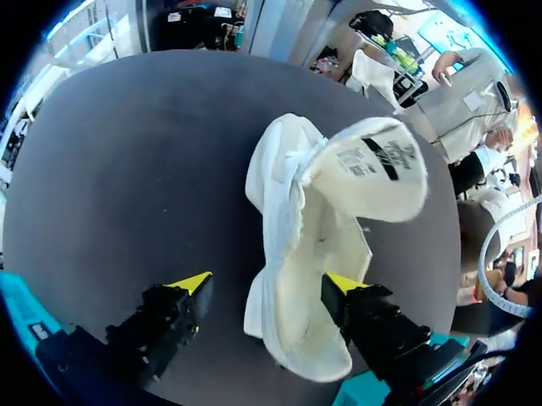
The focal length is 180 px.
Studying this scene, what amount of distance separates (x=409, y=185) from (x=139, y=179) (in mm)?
277

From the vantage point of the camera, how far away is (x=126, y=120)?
0.657 feet

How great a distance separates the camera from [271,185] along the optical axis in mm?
148

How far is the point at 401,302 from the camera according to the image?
239mm

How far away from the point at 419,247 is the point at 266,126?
0.396m

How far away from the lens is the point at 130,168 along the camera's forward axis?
0.189 metres

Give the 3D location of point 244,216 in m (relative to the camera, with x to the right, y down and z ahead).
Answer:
(-0.030, 0.011, 0.213)

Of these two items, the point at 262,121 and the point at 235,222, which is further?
the point at 262,121

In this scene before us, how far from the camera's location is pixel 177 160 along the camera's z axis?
20.9cm

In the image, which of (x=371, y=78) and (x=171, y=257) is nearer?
(x=171, y=257)

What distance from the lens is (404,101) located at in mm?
1318

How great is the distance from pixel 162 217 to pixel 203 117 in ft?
0.514

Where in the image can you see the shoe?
(309, 229)

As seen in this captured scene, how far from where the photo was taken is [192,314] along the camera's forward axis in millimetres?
72

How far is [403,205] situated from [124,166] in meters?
0.309

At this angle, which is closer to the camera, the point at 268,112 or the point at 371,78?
the point at 268,112

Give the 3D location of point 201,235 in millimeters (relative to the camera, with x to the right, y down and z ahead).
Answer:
(-78, 33, 196)

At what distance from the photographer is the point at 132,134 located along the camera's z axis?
19.9cm
